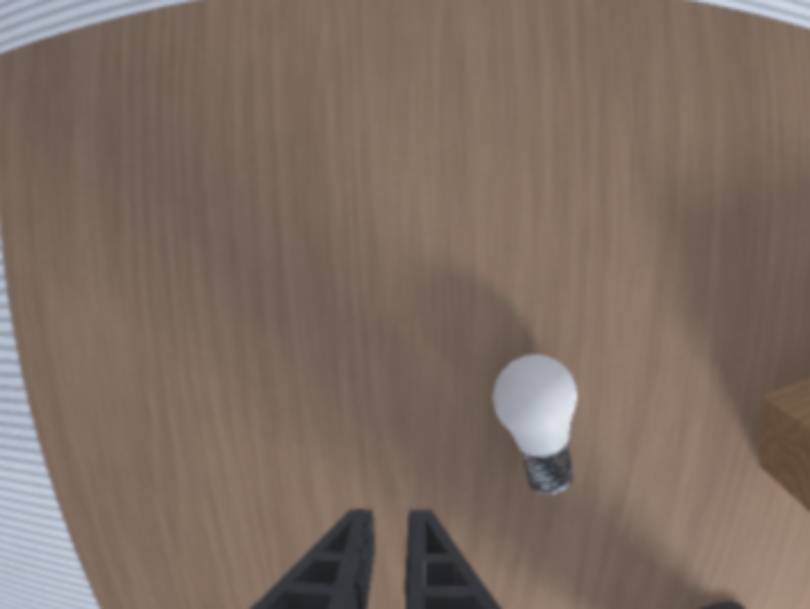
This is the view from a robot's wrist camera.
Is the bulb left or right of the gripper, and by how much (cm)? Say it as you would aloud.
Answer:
Right six centimetres
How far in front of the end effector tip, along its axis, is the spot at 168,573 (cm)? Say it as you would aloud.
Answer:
Fifteen centimetres
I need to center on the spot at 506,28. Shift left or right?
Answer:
Right
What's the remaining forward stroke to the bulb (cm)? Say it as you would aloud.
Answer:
Eleven centimetres
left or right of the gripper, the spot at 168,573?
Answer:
Left
